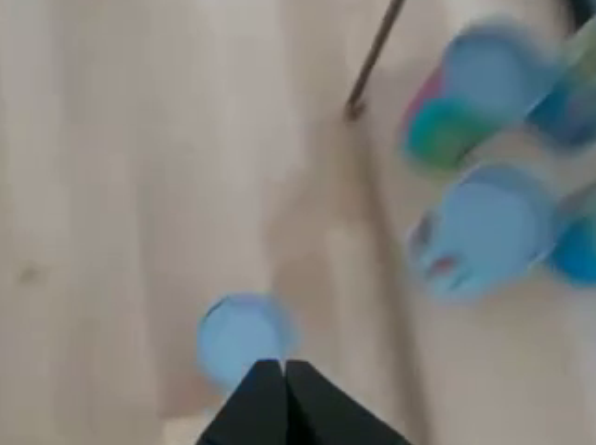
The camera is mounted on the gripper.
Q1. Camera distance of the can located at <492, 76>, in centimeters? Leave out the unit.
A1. 36.3

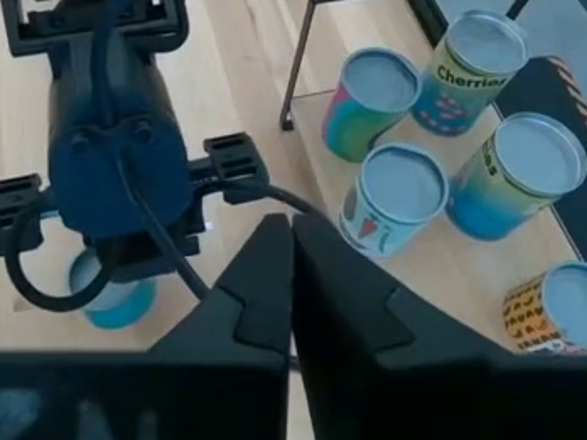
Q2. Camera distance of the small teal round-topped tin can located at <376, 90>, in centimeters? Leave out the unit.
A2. 44.1

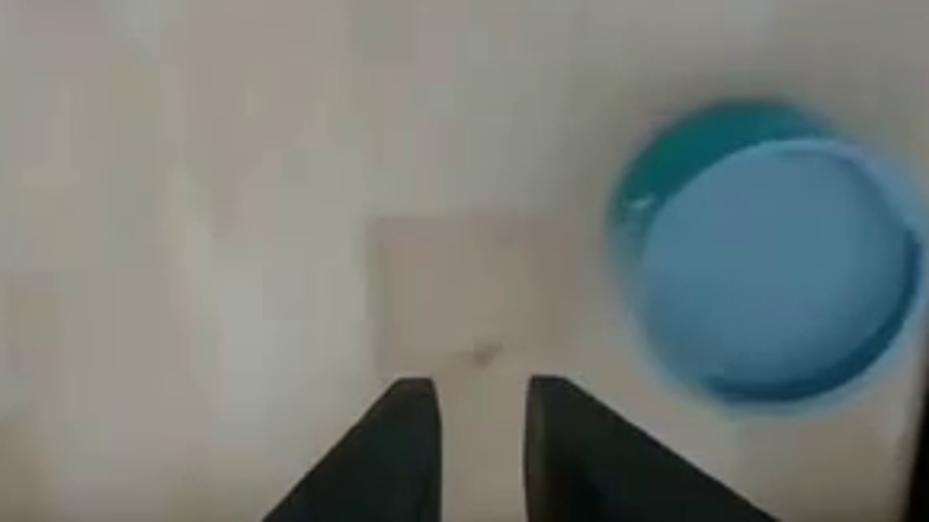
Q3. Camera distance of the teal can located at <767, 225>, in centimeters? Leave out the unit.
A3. 22.3

